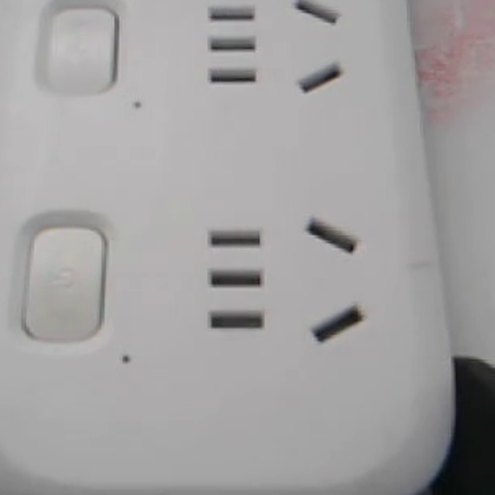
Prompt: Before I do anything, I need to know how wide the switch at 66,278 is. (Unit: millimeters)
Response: 10 mm

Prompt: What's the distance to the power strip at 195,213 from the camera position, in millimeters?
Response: 112 mm

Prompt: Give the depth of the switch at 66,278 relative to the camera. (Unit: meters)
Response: 0.109 m

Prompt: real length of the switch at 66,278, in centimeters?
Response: 1.6 cm

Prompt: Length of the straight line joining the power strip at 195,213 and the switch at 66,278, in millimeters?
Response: 20 mm

